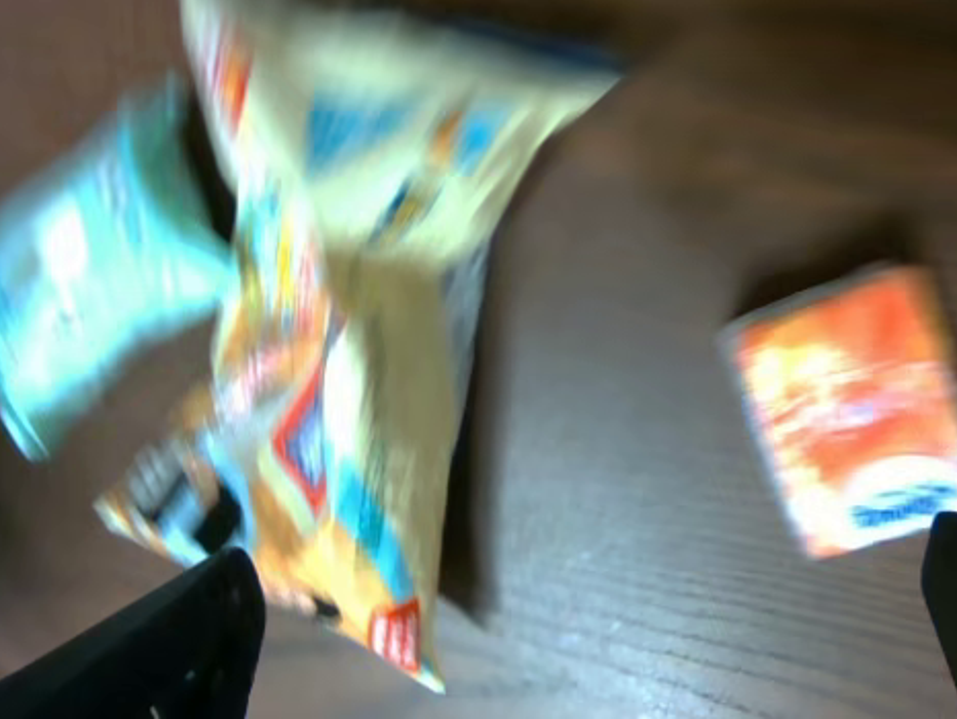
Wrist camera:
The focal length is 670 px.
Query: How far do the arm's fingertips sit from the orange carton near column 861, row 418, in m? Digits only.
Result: 0.115
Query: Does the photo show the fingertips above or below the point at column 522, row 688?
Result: above
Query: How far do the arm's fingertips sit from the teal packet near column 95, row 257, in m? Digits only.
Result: 0.207
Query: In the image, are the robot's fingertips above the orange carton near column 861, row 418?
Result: no
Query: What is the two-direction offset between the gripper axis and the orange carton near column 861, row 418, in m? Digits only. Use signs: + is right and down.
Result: [0.077, 0.020]
